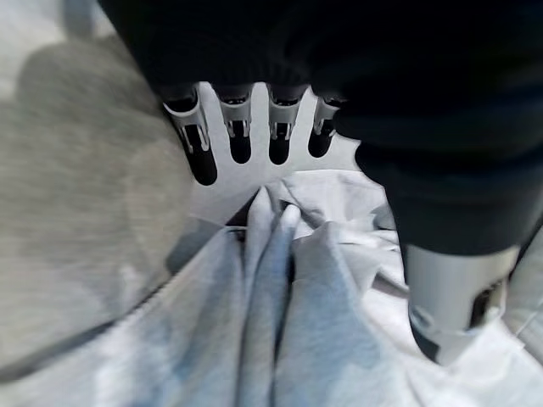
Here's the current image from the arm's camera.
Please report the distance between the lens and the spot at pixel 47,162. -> Around 0.086 m
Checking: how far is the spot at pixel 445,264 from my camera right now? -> Around 0.077 m
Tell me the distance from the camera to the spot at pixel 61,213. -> Around 0.093 m
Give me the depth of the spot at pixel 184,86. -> Around 0.082 m
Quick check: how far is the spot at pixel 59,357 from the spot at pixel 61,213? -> Around 0.060 m
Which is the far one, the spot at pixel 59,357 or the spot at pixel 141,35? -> The spot at pixel 59,357
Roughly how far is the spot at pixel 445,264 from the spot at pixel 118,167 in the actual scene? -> Around 0.119 m
